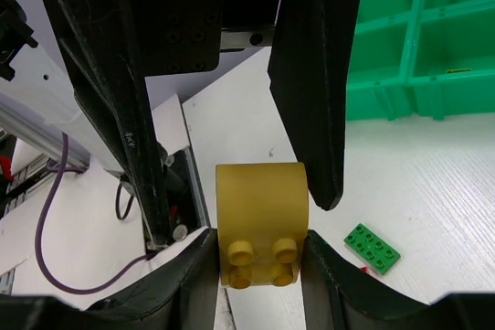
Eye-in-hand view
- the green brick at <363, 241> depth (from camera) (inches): 17.4
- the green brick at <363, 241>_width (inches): 1.2
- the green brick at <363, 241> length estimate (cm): 6.3
